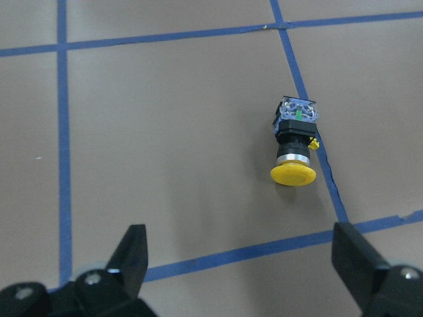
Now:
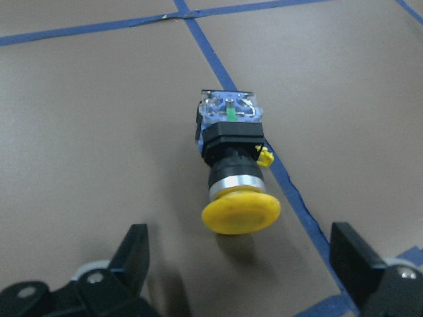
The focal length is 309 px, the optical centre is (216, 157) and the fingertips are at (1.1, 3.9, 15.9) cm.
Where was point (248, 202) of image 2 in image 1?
[298, 170]
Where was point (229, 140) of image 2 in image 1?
[294, 132]
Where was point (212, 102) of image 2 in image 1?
[288, 105]
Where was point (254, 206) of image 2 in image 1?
[301, 172]
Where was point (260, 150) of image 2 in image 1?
[311, 140]
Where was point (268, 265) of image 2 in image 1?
[301, 206]
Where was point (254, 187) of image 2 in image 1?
[303, 162]
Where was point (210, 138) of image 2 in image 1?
[283, 128]
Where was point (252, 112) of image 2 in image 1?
[312, 115]
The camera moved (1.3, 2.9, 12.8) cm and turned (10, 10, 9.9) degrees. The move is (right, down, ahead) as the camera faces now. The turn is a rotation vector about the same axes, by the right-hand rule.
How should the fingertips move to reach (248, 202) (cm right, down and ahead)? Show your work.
In image 1: (298, 170)
Lens distortion: small
Without the rotation = (298, 170) rotated by (-10, -10, -9.9) degrees = (249, 214)
Disparity in y = 214 − 202 = 12 px
Pixels from centre = 214 − 157 = 57 px
Depth = (focal length × move down − pixels from centre × move ahead) / disparity = (309 × 2.9 − 57 × 12.8) / 12 = (896.1 − 729.6) / 12 = 166.5 / 12 = 13.9 cm
Right of the camera = (x − centre x) × depth / focal length = (248 − 216) × 13.9 / 309 = 1.4 cm
Down from the camera = (y − centre y) × depth / focal length = (202 − 157) × 13.9 / 309 = 2.0 cm
From the fingertips = (right, down, depth) − fingertips = (1.4, 2.0, 13.9) − (1.1, 3.9, 15.9) = (0.3, -1.9, -2.0) cm
Would the fingertips close on that exact spot? no
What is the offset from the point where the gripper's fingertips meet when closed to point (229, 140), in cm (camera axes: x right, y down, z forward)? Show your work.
In image 1: (294, 132)
Lens distortion: small
Without the rotation = (294, 132) rotated by (-10, -10, -9.9) degrees = (238, 178)
Disparity in y = 178 − 140 = 38 px
Pixels from centre = 178 − 157 = 21 px
Depth = (focal length × move down − pixels from centre × move ahead) / disparity = (309 × 2.9 − 21 × 12.8) / 38 = (896.1 − 268.8) / 38 = 627.3 / 38 = 16.5 cm
Right of the camera = (x − centre x) × depth / focal length = (229 − 216) × 16.5 / 309 = 0.7 cm
Down from the camera = (y − centre y) × depth / focal length = (140 − 157) × 16.5 / 309 = -0.9 cm
From the fingertips = (right, down, depth) − fingertips = (0.7, -0.9, 16.5) − (1.1, 3.9, 15.9) = (-0.4, -4.8, 0.6) cm
Would the fingertips close on that exact spot? no
